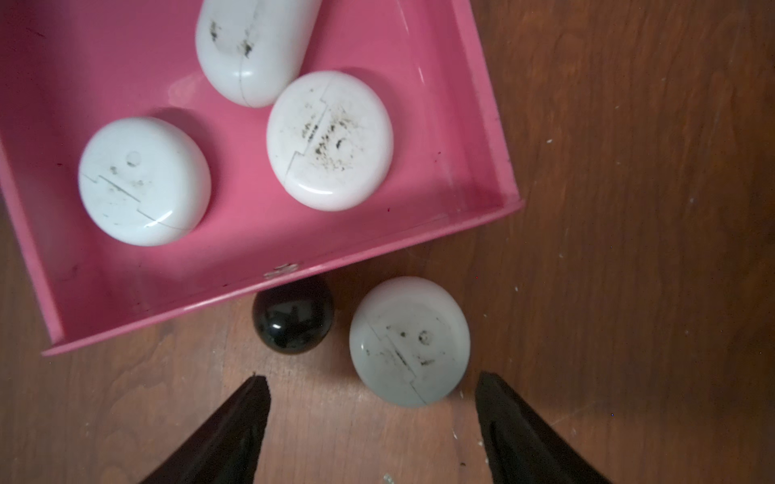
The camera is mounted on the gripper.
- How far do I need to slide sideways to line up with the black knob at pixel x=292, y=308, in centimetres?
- Maybe 3.2cm to the left.
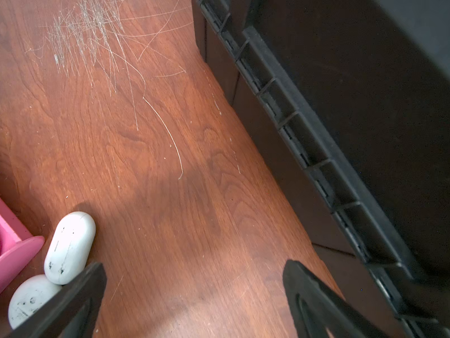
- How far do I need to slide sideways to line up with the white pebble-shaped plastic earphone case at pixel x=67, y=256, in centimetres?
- Maybe 13.1cm to the left.
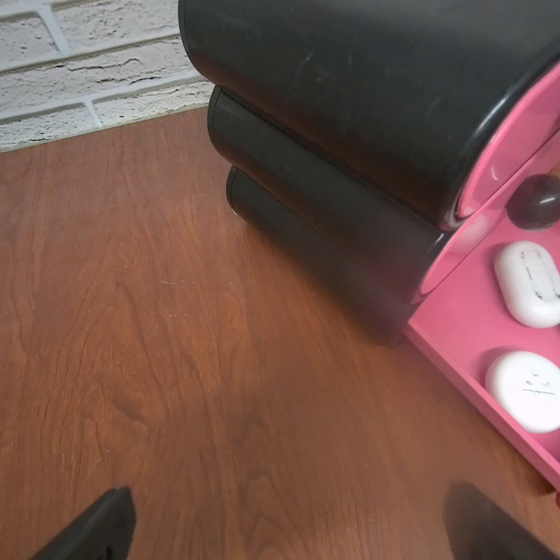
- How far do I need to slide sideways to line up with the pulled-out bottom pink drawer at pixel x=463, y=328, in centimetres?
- Maybe 13.3cm to the right.
